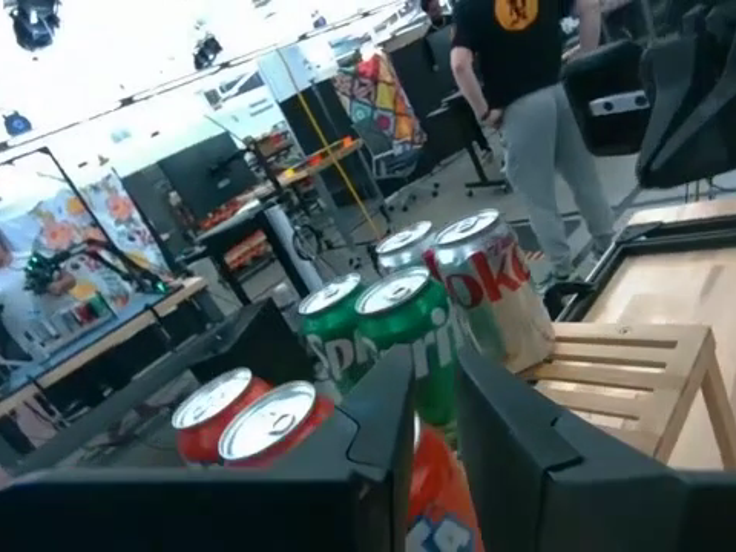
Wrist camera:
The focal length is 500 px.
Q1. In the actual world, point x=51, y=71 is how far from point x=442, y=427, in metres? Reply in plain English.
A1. The distance separating point x=51, y=71 and point x=442, y=427 is roughly 4.427 metres.

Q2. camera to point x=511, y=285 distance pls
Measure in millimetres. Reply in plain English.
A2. Point x=511, y=285 has a depth from the camera of 361 millimetres.

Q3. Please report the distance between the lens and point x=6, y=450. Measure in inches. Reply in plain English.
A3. Relative to the camera, point x=6, y=450 sits at a depth of 93.1 inches.

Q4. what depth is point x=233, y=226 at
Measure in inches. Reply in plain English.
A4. Point x=233, y=226 lies at roughly 132.3 inches from the camera.

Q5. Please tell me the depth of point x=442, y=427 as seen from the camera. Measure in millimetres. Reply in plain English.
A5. The camera is separated from point x=442, y=427 by 327 millimetres.

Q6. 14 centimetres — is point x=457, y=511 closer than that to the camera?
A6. nope

